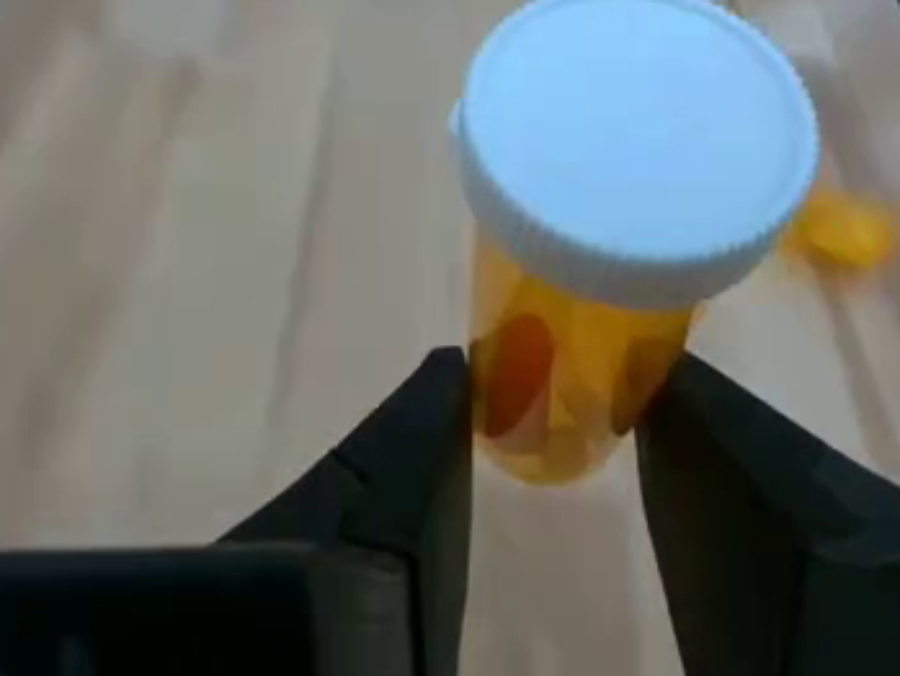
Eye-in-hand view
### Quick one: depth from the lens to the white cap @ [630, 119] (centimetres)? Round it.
6 centimetres

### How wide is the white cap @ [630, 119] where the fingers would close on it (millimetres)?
24 millimetres

